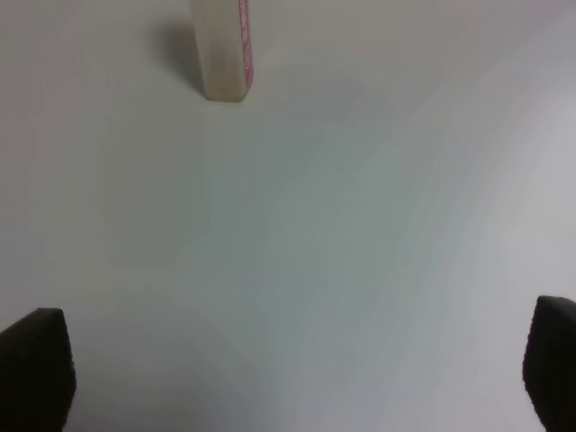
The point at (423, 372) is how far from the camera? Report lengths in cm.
33.7 centimetres
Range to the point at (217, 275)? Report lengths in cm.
38.1 centimetres
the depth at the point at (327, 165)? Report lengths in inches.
17.6 inches
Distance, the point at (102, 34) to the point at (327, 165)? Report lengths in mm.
289 millimetres
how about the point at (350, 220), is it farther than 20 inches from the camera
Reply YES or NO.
NO
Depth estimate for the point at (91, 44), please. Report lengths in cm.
55.2 centimetres
